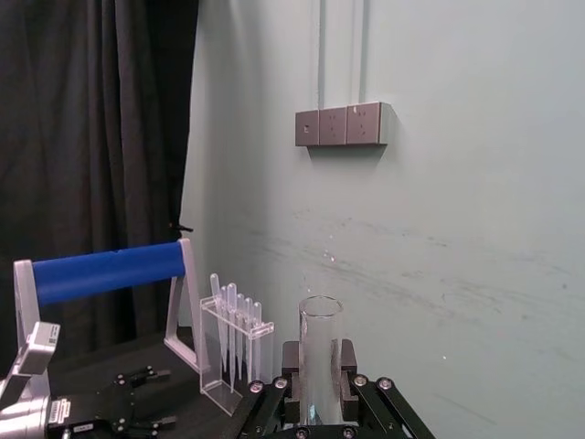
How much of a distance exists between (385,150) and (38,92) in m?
1.03

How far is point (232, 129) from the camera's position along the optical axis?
4.037ft

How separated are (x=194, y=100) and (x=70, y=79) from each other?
17.65 inches

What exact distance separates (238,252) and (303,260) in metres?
0.34

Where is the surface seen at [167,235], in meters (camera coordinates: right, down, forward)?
(-0.376, 0.030, 1.054)

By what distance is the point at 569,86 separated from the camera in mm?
532

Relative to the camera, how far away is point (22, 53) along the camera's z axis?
1.03 metres

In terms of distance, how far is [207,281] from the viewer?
4.824 ft

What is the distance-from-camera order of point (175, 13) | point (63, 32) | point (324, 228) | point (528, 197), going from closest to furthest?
point (528, 197)
point (324, 228)
point (63, 32)
point (175, 13)

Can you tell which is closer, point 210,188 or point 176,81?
point 176,81

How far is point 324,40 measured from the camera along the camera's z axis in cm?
88.4

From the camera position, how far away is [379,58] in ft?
2.53

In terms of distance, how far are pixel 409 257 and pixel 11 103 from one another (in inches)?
46.29

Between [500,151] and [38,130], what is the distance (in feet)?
4.03

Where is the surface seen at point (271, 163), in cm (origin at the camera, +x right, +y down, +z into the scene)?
(-7.5, -18.8, 108.9)

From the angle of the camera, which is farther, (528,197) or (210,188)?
(210,188)

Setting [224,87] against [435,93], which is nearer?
[435,93]

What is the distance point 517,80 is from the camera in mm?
581

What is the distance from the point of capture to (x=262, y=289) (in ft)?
3.88

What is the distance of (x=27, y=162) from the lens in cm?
107.5

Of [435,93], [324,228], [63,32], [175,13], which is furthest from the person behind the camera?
[175,13]

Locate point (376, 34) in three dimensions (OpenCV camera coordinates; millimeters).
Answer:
(173, -413, 772)

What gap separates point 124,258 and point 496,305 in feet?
2.23
